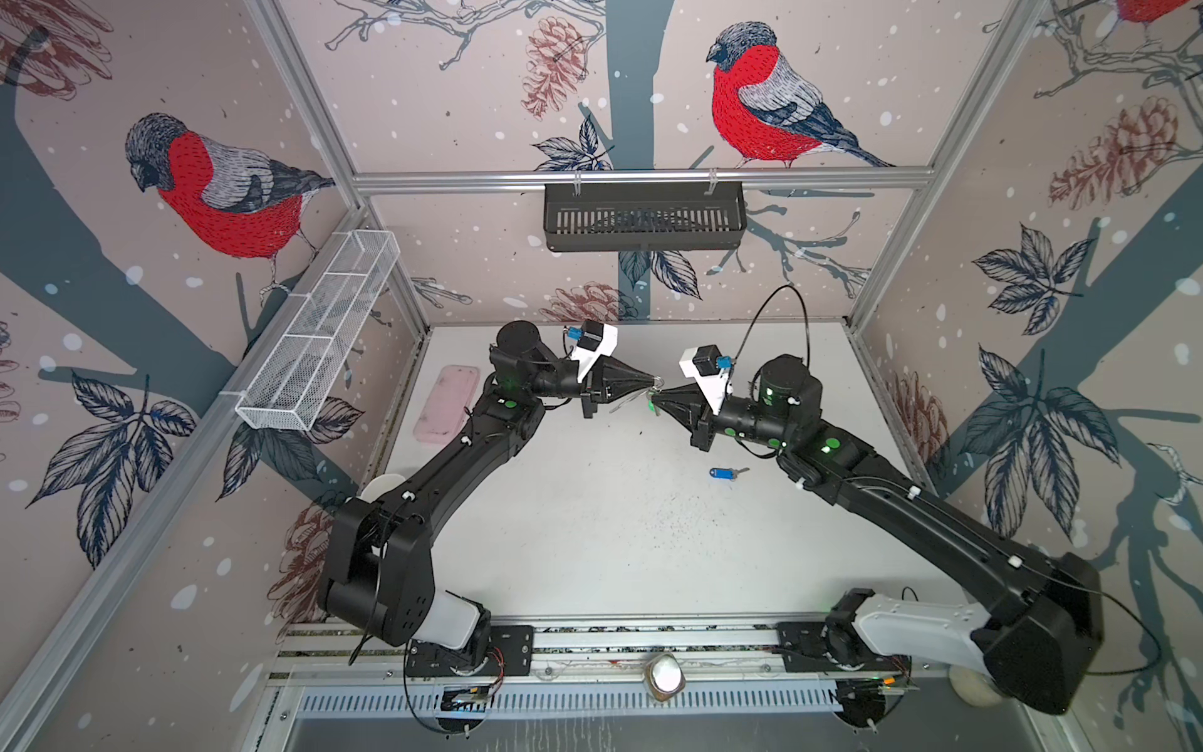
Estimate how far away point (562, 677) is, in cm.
72.6
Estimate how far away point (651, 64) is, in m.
0.84
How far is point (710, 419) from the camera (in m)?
0.61
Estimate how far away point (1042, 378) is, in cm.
70.6
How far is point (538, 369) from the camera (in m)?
0.63
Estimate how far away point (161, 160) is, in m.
0.59
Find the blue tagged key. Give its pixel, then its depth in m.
(729, 474), 0.950 m
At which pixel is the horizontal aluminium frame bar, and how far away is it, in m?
(880, 175), 0.954 m
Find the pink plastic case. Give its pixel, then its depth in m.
(445, 408), 1.070 m
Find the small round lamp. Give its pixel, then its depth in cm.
(665, 677), 62.9 cm
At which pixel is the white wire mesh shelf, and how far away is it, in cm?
(322, 333), 80.4 cm
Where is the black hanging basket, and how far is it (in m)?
(648, 217), 1.088 m
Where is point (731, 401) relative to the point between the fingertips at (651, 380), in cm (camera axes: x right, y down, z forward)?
10.6, 2.7, -4.4
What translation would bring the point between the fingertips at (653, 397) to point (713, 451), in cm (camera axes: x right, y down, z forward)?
8.2, 7.4, -4.1
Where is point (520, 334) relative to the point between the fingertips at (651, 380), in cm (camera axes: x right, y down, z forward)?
-18.0, -6.4, -6.3
